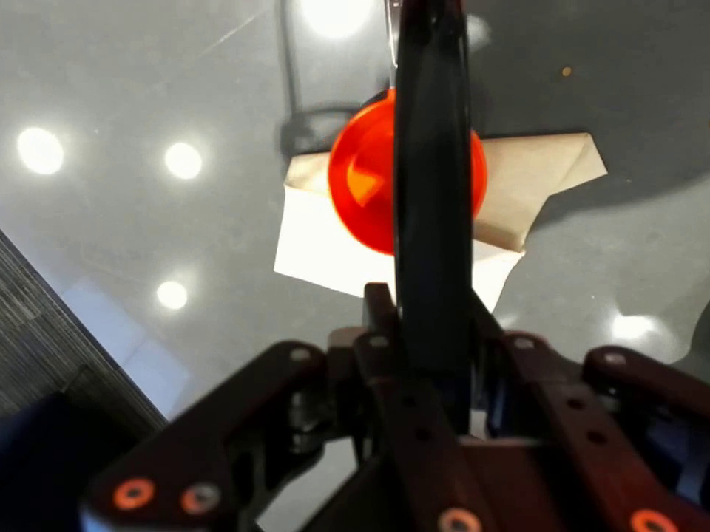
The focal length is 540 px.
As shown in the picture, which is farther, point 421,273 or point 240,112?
point 240,112

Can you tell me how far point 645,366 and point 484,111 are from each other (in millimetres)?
239

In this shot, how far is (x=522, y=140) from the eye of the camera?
0.333 meters

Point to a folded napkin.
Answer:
(325,236)

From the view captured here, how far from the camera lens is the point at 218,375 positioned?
0.491 metres

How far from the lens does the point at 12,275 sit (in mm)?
1724

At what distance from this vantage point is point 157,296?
457 mm

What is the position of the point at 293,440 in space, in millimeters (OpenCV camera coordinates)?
(-14, 39, 120)

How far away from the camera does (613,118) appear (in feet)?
1.053

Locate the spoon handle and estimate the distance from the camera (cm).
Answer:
(434, 170), 13.5 cm

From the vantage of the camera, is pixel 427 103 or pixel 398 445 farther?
pixel 427 103

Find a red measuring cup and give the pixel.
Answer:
[362,185]

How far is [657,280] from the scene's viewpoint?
36.7 centimetres

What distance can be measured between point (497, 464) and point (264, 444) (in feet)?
0.140

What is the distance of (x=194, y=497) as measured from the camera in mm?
83

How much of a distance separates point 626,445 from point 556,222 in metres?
0.289

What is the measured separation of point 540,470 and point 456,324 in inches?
1.94

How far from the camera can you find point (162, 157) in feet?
1.263

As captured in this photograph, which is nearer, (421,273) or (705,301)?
(421,273)

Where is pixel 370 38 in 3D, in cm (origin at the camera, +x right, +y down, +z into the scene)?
(0.9, -13.3, 31.7)
